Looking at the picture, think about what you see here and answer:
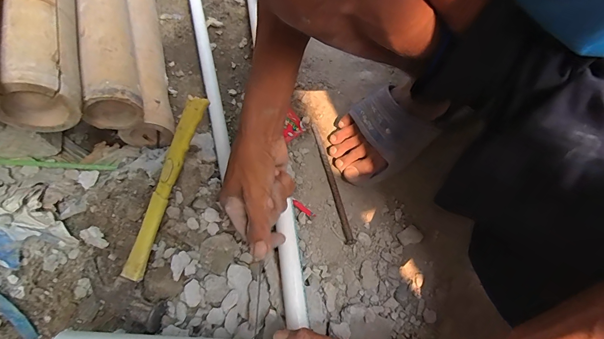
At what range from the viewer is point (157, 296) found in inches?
15.46

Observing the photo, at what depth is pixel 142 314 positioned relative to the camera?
0.369 meters

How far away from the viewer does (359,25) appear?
0.227m

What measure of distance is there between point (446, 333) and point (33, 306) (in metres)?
0.511

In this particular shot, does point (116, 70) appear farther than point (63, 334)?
Yes

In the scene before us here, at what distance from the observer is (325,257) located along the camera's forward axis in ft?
1.455

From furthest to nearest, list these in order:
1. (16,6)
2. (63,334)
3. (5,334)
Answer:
(5,334), (16,6), (63,334)

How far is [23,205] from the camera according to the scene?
1.276ft

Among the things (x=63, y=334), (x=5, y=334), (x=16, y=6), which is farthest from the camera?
(x=5, y=334)

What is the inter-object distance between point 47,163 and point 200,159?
19.1 centimetres

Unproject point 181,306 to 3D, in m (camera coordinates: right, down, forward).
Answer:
(-0.143, 0.163, 0.387)

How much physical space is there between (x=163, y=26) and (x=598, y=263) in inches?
27.72

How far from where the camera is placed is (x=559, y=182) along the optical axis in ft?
0.960

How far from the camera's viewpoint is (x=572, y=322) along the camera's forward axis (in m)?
0.199

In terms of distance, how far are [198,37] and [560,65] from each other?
51.5 centimetres

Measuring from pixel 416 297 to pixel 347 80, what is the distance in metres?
0.363

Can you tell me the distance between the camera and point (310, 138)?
512mm

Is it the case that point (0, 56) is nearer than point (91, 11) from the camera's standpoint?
Yes

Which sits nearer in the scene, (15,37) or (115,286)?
(15,37)

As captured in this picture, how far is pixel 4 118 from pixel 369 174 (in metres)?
0.423

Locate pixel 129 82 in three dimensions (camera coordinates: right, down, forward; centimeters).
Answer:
(-20.7, -10.4, 39.0)

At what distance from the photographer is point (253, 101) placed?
0.348 m

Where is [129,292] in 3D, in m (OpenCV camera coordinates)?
(-0.201, 0.143, 0.379)
